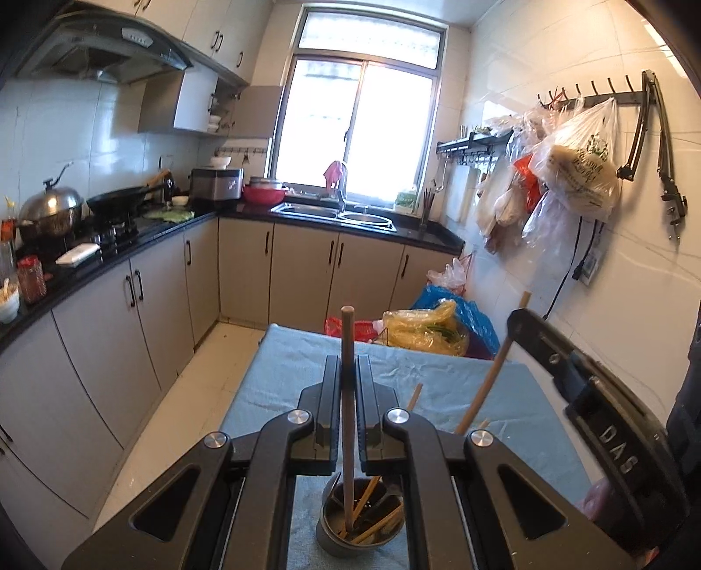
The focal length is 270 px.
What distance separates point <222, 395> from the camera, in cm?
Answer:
118.9
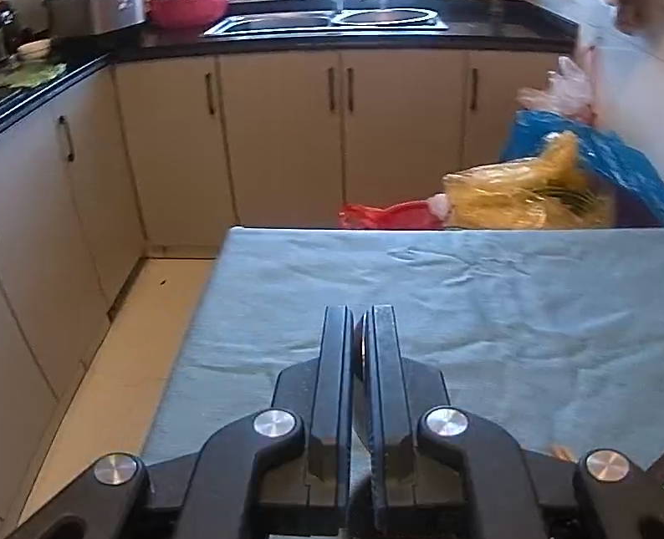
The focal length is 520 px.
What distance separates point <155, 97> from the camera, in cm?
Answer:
147.0
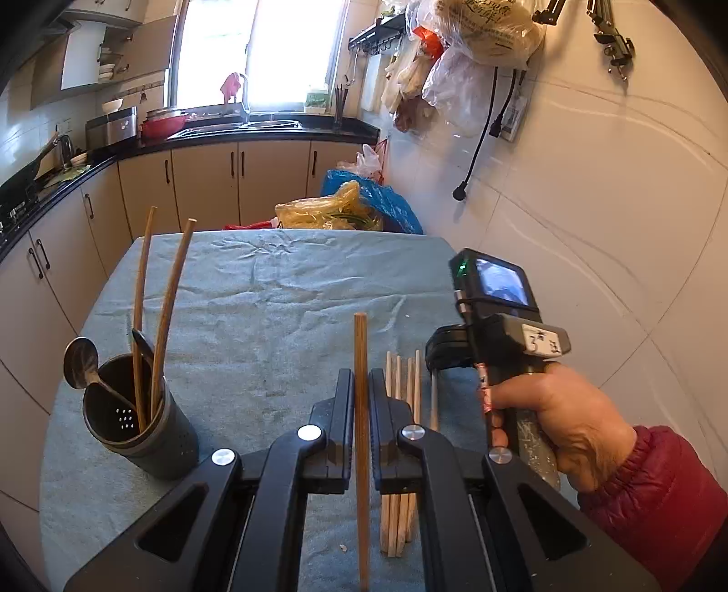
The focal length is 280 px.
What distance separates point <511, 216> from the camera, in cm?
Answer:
53.6
